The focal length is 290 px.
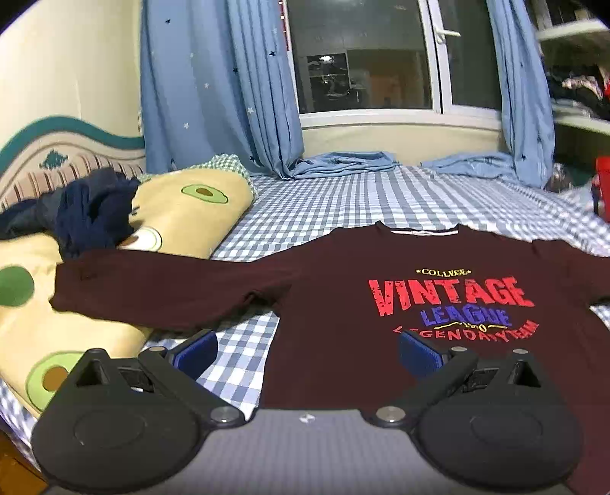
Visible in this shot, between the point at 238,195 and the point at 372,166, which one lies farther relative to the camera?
the point at 372,166

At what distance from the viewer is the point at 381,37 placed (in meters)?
1.162

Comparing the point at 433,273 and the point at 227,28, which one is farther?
the point at 227,28

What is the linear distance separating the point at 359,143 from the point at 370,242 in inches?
39.10

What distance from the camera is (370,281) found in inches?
18.85

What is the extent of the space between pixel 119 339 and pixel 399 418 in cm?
41.3

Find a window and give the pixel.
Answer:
(362, 56)

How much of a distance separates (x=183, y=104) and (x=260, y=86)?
19.75 inches

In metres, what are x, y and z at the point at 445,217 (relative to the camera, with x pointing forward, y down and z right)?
(0.705, -0.126, 0.381)

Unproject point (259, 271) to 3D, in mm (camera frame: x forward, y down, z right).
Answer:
(509, 15, -87)

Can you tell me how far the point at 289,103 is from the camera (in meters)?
1.189

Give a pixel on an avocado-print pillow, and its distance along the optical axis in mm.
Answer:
[178, 213], 591 mm

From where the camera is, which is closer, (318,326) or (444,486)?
(444,486)

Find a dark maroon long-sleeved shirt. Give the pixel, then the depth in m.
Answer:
[381, 304], 0.424 m

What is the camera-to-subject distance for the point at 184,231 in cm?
56.9

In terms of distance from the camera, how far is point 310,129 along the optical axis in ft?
4.487

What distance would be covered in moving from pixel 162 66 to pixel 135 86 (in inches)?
7.99

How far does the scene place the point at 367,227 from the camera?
2.164ft

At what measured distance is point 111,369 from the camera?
69 mm

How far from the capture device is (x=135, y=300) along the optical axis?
0.385 m

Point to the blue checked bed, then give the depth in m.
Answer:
(342, 198), 0.941 m
